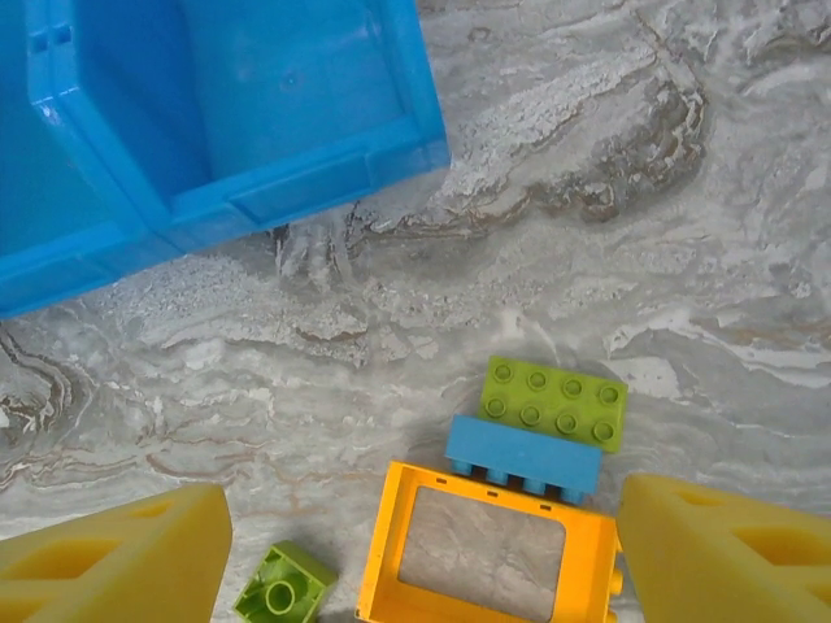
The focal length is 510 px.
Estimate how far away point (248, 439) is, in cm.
26.6
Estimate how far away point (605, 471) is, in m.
0.24
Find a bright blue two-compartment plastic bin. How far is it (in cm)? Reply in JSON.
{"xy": [172, 129], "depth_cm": 27.7}
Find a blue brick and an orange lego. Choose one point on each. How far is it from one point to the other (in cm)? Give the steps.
Blue brick: at (543, 460), depth ≈ 21.2 cm
Orange lego: at (590, 578), depth ≈ 22.1 cm
Offset in the image plane ≈ 6.0 cm
Depth offset = 22.1 - 21.2 = 0.9 cm
Distance = sqrt(offset in the image plane^2 + depth offset^2) = sqrt(6.0^2 + 0.9^2) = 6.1 cm
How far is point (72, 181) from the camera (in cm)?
33.1
